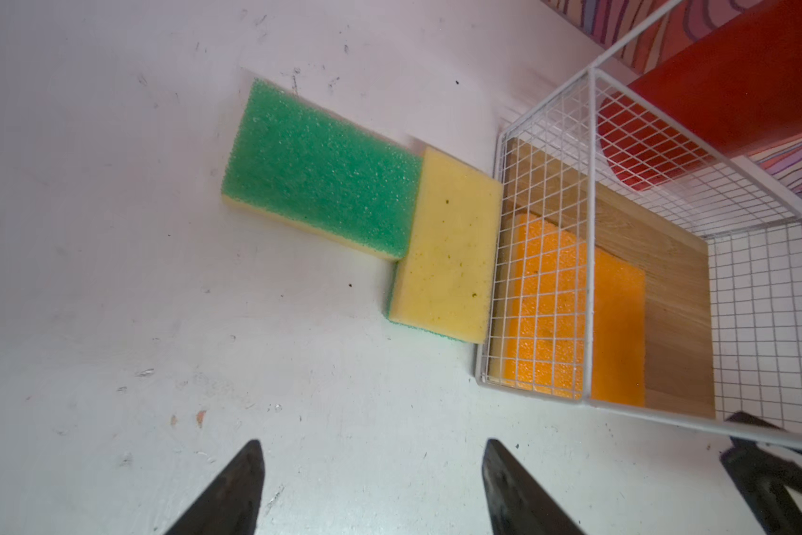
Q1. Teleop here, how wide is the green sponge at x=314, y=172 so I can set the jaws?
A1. 2.8 inches

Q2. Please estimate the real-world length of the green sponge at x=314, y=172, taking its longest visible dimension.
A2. 4.5 inches

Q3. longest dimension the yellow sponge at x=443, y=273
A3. 4.6 inches

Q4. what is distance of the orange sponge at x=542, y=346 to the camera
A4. 8.6 inches

